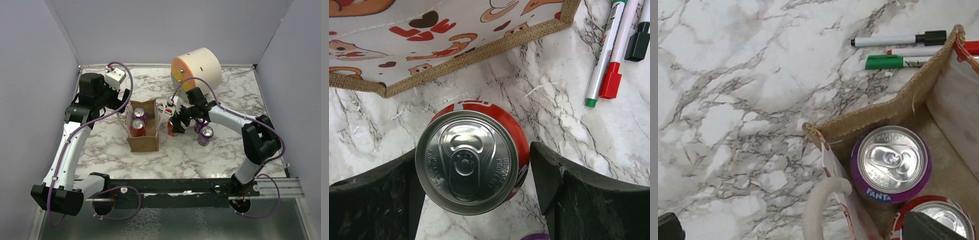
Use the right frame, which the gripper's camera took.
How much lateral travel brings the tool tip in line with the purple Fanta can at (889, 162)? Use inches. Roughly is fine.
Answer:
3 inches to the right, more or less.
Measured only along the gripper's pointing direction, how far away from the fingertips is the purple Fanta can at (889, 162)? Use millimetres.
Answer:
117 millimetres or so.
